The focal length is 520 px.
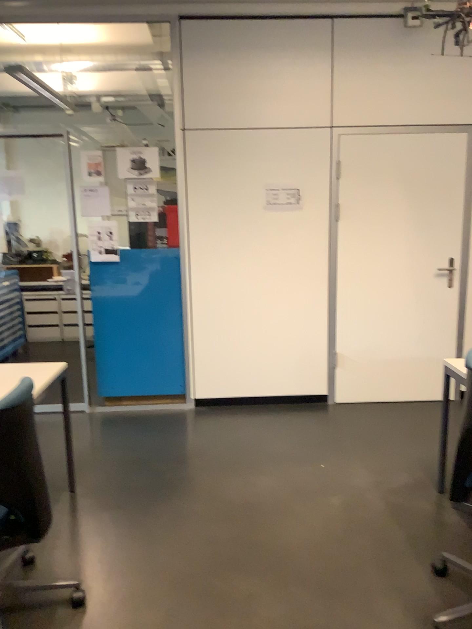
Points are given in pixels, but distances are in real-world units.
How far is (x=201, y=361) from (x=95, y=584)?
2.07 metres

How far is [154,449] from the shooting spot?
11.0 ft

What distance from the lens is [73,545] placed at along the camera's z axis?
2375 mm

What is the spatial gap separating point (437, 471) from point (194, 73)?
2995mm

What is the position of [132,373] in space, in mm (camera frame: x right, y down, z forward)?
(-812, 474, 4078)

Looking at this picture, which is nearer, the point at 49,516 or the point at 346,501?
the point at 49,516

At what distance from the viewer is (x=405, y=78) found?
12.2ft

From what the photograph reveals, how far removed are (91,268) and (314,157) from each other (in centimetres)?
184

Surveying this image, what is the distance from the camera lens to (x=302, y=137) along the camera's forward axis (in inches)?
148

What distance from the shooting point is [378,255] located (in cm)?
396

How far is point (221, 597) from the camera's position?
205cm

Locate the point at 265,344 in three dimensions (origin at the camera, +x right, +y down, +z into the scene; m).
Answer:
(0.22, 0.24, 4.05)

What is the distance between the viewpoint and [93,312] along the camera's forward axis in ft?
13.1

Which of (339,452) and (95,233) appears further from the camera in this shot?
(95,233)

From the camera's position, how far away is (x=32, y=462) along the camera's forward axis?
5.90 feet

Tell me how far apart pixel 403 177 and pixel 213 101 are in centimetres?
148

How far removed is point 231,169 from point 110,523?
97.6 inches

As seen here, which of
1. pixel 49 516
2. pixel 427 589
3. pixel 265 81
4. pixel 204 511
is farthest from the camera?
pixel 265 81

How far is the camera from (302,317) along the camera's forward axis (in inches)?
158

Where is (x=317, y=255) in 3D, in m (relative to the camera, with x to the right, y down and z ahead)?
(0.60, -0.43, 3.94)

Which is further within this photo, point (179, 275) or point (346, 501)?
point (179, 275)

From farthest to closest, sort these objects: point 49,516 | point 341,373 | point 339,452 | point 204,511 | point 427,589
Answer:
1. point 341,373
2. point 339,452
3. point 204,511
4. point 427,589
5. point 49,516

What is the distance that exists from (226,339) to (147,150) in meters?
1.52
